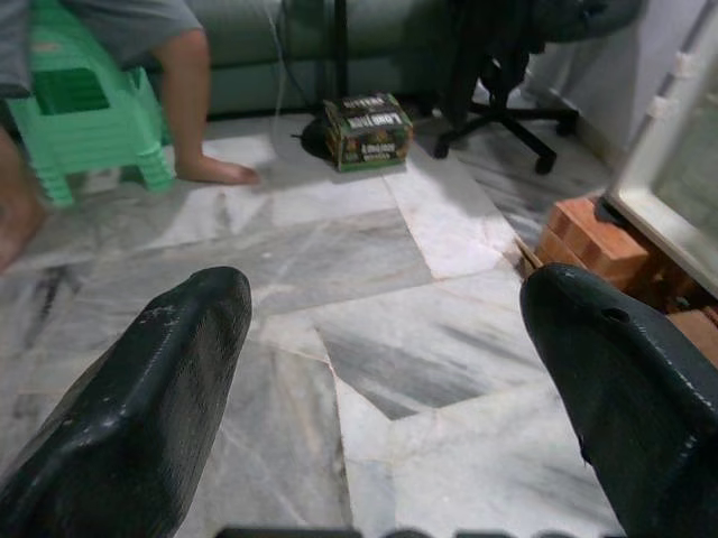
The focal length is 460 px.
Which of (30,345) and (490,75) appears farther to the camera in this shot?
(490,75)

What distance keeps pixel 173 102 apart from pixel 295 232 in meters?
0.439

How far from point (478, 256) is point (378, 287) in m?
0.279

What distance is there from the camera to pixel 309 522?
0.726m

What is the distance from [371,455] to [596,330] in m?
0.796

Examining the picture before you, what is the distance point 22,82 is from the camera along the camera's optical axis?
0.950 m

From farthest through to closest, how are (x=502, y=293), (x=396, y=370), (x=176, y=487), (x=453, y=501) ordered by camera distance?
(x=502, y=293) → (x=396, y=370) → (x=453, y=501) → (x=176, y=487)

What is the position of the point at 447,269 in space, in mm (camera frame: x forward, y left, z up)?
(1117, -206, -5)

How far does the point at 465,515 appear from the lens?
73.5cm

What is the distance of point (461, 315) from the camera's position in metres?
1.019

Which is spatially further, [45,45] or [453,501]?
[45,45]

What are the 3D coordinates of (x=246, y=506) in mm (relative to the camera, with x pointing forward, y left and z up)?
(742, 191, -391)

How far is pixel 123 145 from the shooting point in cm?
120.6

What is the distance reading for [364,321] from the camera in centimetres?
100.0

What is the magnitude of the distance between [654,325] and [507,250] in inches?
45.40

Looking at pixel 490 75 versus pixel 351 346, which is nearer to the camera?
pixel 351 346

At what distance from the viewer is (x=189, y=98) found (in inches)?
44.11

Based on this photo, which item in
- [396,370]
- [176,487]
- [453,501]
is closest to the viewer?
[176,487]

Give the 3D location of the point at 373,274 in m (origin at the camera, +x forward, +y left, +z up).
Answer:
(1.101, -0.024, -0.016)

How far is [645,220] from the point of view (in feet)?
2.959

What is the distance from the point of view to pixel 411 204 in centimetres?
129.2

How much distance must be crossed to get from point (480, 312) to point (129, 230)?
911 millimetres

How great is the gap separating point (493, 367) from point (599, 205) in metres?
0.426
